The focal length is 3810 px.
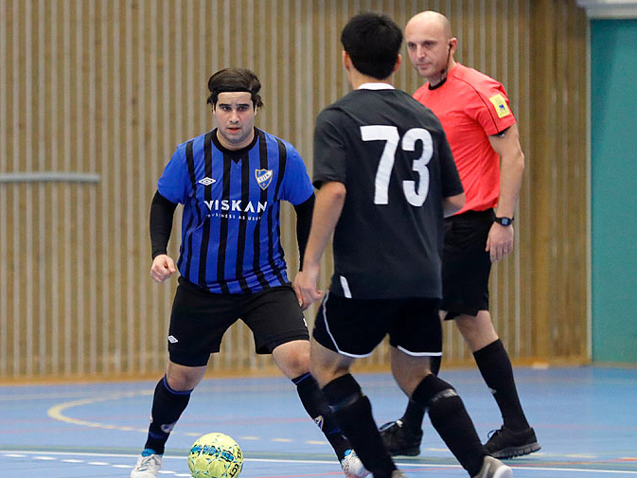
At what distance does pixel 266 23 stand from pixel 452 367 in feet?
11.3

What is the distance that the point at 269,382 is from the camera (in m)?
28.9

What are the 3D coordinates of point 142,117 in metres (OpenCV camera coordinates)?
(-1.37, -0.94, 29.68)

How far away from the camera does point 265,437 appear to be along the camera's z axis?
2085 cm

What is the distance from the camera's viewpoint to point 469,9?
3189 cm

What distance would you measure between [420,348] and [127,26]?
15718 millimetres

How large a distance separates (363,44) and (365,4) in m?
17.1

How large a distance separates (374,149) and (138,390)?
46.1 ft

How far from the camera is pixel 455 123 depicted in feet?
61.2

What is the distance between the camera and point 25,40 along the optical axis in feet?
94.8

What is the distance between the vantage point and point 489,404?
2462cm

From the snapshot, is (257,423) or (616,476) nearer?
(616,476)

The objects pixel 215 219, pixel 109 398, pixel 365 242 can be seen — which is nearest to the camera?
pixel 365 242

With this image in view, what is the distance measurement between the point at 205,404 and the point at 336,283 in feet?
36.4

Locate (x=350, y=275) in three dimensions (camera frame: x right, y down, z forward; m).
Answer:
(0.12, 0.13, 13.83)

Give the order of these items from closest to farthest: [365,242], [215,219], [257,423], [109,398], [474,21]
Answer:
1. [365,242]
2. [215,219]
3. [257,423]
4. [109,398]
5. [474,21]

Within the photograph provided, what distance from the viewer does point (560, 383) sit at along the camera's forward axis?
2853 centimetres

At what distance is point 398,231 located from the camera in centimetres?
1386

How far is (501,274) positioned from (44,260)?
185 inches

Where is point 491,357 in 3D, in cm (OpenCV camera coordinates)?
(83, 56, 1825)

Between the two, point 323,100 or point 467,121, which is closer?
point 467,121

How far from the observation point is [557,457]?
61.6ft

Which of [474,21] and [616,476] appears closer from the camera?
[616,476]
